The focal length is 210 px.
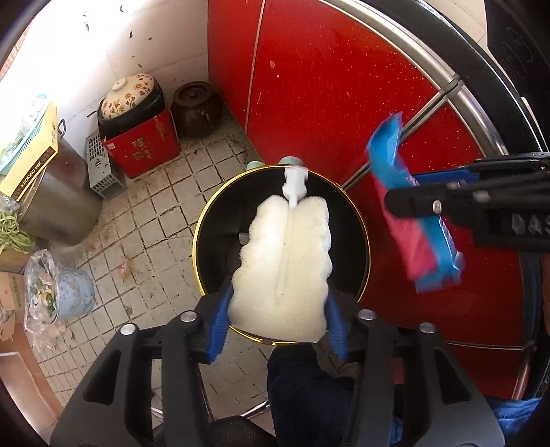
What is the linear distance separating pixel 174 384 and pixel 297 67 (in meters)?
0.449

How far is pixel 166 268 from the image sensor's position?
689 millimetres

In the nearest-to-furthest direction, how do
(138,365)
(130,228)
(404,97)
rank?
(138,365) → (404,97) → (130,228)

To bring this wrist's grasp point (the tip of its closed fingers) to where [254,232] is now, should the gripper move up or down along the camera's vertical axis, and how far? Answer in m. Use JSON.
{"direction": "up", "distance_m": 0.030}

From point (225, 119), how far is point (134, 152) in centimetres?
45.6

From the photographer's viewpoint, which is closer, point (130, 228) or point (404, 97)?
point (404, 97)

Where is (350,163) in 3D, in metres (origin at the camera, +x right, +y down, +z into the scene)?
(0.136, -0.109, 0.356)

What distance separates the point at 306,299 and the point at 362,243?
23.4 cm

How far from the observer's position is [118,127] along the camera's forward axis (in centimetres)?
49.8

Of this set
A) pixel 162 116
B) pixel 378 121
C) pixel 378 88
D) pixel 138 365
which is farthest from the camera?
pixel 162 116

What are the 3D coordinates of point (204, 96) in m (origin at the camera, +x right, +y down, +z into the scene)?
(-0.276, -0.490, 0.679)

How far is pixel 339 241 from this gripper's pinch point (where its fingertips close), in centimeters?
23.7

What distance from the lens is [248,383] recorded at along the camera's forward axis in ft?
2.031

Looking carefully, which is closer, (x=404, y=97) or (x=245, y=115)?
(x=404, y=97)

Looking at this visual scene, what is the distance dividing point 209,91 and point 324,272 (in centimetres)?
85.1

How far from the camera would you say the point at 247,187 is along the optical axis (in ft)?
1.015

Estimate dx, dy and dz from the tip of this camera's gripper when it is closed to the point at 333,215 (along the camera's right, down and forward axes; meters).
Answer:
(0.094, -0.048, 0.202)

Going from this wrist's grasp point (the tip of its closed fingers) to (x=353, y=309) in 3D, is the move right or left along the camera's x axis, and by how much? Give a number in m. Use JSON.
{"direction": "right", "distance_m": 0.034}

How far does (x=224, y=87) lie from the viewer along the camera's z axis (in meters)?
0.675

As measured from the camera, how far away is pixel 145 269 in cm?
67.0

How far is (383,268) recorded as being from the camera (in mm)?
404

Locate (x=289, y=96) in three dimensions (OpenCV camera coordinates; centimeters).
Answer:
(3.0, -27.4, 39.9)

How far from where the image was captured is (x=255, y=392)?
2.007 ft

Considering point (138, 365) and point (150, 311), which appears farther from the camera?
point (150, 311)

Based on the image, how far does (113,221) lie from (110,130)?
14.84 inches

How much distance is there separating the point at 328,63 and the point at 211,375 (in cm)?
94.6

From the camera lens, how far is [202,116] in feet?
2.340
